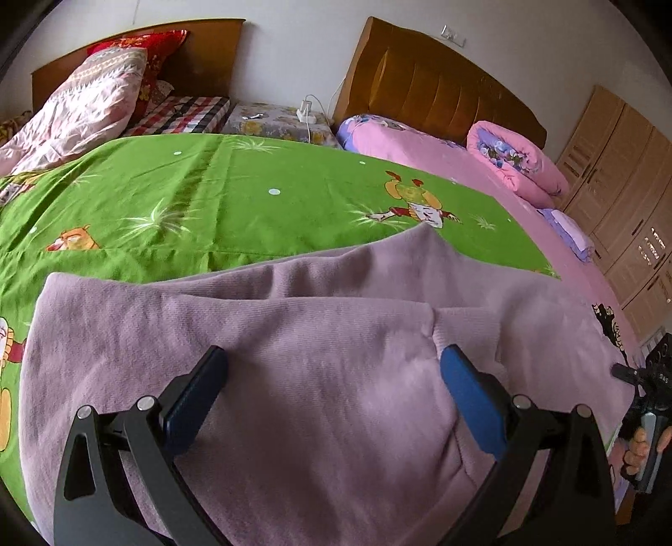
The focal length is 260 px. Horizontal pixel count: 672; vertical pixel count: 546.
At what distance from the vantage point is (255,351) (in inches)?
4.27

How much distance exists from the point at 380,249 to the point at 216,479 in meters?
0.18

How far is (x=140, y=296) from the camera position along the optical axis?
108 mm

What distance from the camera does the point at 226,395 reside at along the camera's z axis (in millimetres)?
93

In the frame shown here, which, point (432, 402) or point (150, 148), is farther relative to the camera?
point (150, 148)

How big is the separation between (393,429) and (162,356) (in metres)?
0.11

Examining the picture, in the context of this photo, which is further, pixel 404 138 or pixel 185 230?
pixel 404 138

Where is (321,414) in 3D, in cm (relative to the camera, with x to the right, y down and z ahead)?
(-0.5, 5.9, 10.0)

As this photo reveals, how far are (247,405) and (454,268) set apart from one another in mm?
204

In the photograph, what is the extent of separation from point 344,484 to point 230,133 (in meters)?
1.12

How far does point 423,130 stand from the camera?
1276 mm

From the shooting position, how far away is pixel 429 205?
0.34 metres

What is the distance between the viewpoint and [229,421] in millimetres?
87

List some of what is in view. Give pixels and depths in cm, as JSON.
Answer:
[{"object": "green sheet", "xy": [252, 189], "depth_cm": 24.3}]

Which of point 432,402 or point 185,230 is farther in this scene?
point 185,230

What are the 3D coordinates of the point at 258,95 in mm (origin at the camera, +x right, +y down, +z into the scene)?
(-403, -958, 1101)

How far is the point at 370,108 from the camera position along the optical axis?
3.773 ft

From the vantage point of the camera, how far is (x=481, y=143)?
121.5 centimetres
